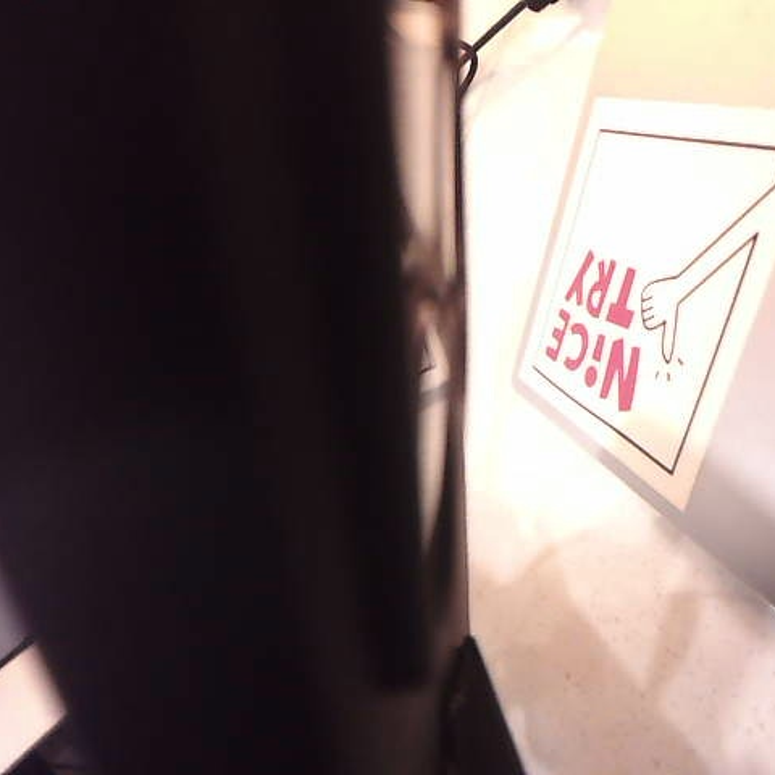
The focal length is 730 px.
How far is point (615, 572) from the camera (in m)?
0.23
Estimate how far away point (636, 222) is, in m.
0.20
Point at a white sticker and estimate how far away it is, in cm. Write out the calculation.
Position in the image: (685, 192)
Opposite edges: (598, 445), (711, 106)
Span in pixels = √((711 − 598)² + (445 − 106)²) = 357 px
Real span ≈ 9.0 cm
Depth = focal length × real span ÷ span in pixels = 730 × 9.0 ÷ 357 = 18.4 cm
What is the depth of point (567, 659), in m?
0.25
